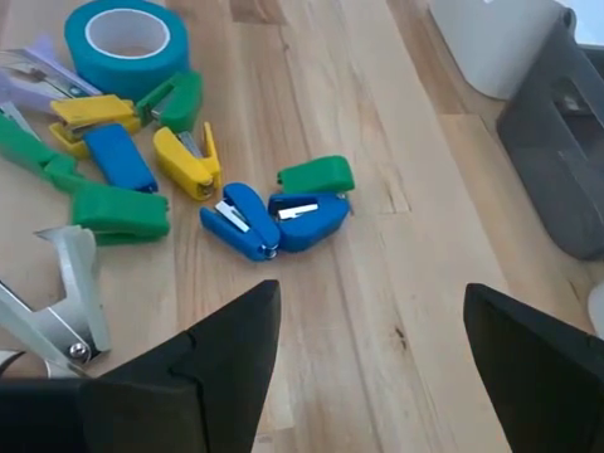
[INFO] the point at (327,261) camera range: 21.0 cm
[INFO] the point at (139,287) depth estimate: 18.7 cm
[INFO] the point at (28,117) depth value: 22.1 cm
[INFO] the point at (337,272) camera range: 20.8 cm
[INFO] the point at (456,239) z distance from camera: 23.1 cm
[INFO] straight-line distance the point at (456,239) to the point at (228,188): 13.1 cm
